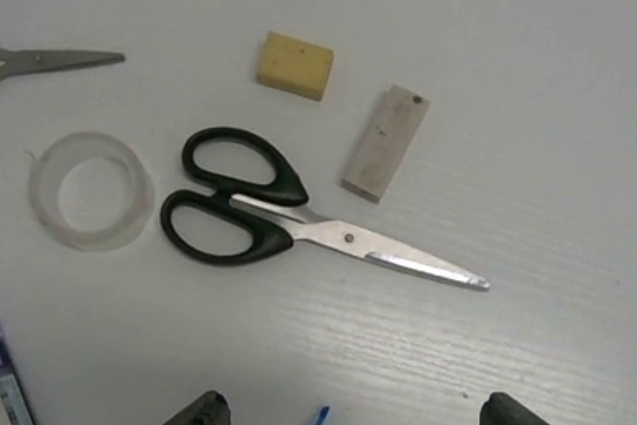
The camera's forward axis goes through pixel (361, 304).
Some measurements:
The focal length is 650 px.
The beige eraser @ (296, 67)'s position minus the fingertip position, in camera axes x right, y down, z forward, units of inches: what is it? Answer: (-1.1, -5.3, 6.1)
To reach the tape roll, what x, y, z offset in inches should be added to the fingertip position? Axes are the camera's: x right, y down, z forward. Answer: (-4.8, -3.7, 5.6)
